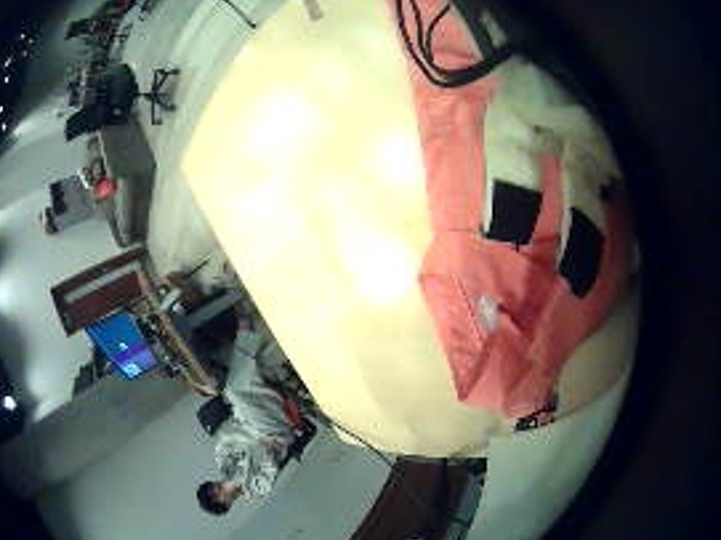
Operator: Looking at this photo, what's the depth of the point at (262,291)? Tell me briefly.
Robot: Roughly 12.5 inches.
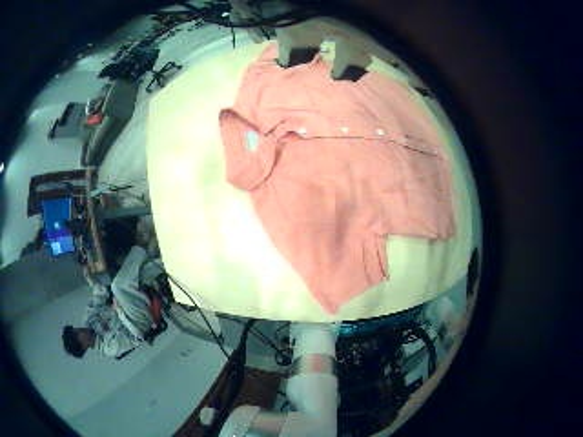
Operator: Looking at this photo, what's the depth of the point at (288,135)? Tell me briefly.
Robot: Roughly 7.4 inches.
